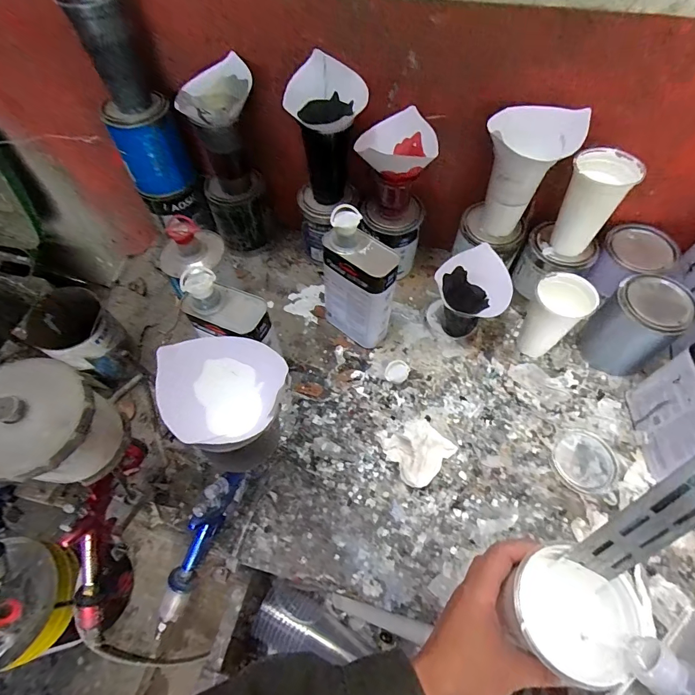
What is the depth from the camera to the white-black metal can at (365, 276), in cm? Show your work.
Opposite edges: (355, 207), (355, 343)
True span parallel to the image plane ≈ 21.5 cm
Span in pixels = 343 - 207 = 136 px
Focal length ≈ 400 px
Distance from the camera = focal length * true span / span in pixels = 400 * 21.5 / 136 = 63.2 cm
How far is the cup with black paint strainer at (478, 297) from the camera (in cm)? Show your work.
Opposite edges: (438, 316), (508, 271)
True span parallel to the image plane ≈ 13.9 cm
Span in pixels = sqrt((508 - 438)^2 + (316 - 271)^2) = 83 px
Distance from the camera = focal length * true span / span in pixels = 400 * 13.9 / 83 = 67.0 cm
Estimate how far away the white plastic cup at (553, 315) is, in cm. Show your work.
Opposite edges: (517, 347), (592, 284)
True span parallel to the image plane ≈ 15.8 cm
Span in pixels = sqrt((592 - 517)^2 + (347 - 284)^2) = 98 px
Distance from the camera = focal length * true span / span in pixels = 400 * 15.8 / 98 = 64.5 cm
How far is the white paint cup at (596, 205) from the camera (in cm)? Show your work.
Opposite edges: (633, 155), (552, 252)
True span parallel to the image plane ≈ 18.7 cm
Span in pixels = sqrt((633 - 552)^2 + (252 - 155)^2) = 126 px
Distance from the camera = focal length * true span / span in pixels = 400 * 18.7 / 126 = 59.4 cm
